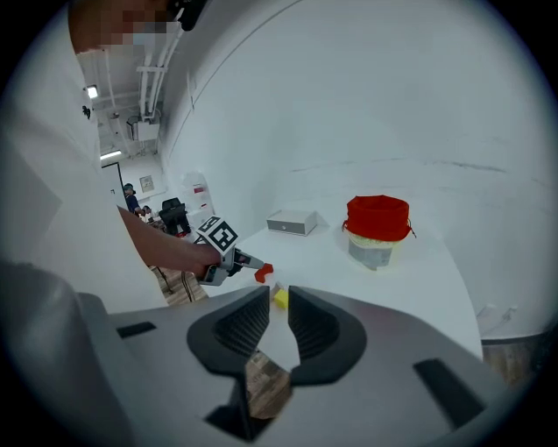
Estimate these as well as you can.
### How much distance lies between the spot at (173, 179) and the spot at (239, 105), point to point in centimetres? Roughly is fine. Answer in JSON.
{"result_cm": 292}

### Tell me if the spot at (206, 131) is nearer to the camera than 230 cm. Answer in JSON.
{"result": true}

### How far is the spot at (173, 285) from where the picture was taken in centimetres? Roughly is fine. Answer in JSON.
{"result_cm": 143}

